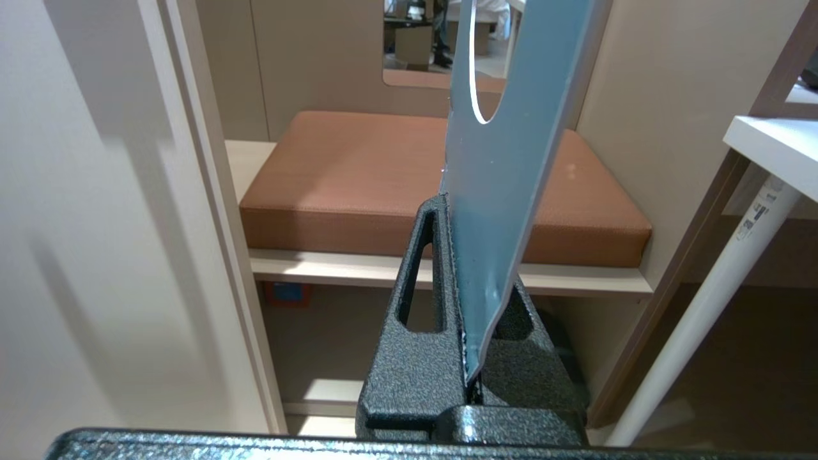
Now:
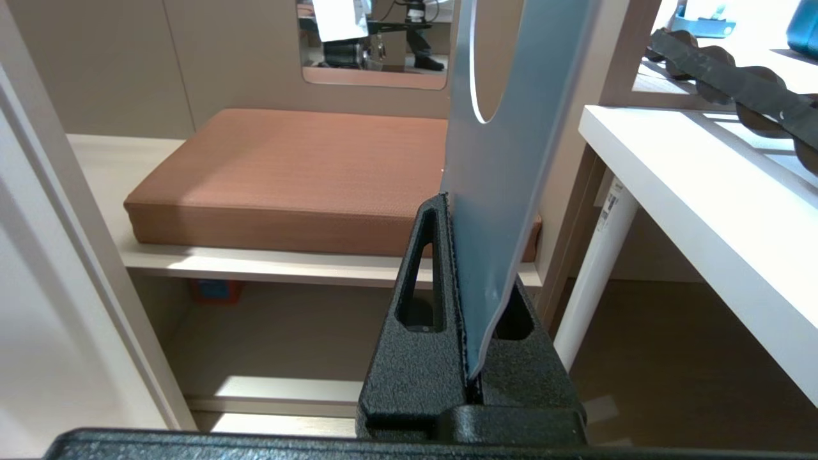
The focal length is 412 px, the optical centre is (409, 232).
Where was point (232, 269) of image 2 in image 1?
[348, 275]
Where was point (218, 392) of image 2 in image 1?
[306, 395]
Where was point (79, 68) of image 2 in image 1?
hidden
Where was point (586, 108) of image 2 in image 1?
[738, 119]
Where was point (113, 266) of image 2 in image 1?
[245, 273]
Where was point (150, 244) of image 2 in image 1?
[260, 249]
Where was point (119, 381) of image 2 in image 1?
[234, 386]
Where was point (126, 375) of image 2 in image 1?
[242, 380]
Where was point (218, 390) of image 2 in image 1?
[306, 394]
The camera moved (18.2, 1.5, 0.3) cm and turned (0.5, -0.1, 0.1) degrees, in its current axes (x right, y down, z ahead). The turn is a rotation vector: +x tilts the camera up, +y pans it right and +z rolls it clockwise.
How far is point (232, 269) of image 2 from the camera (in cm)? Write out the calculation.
In image 1: (348, 275)
Lens distortion: small
Without the rotation = (348, 275) rotated by (-0.5, 0.1, -0.1) degrees = (349, 279)
Parallax in x = 349 - 232 = 117 px
Pixels from centre = 349 - 409 = -60 px
Depth = (focal length × move right - pixels from centre × move ahead) / parallax = (412 × 18.2 - (-60) × 0.3) / 117 = (7498.4 - (-18)) / 117 = 7516.4 / 117 = 64.2 cm
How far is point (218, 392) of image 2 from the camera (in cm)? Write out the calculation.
In image 1: (306, 395)
Lens distortion: small
Without the rotation = (306, 395) rotated by (-0.5, 0.1, -0.1) degrees = (307, 399)
Parallax in x = 307 - 218 = 89 px
Pixels from centre = 307 - 409 = -102 px
Depth = (focal length × move right - pixels from centre × move ahead) / parallax = (412 × 18.2 - (-102) × 0.3) / 89 = (7498.4 - (-30.6)) / 89 = 7529 / 89 = 84.6 cm
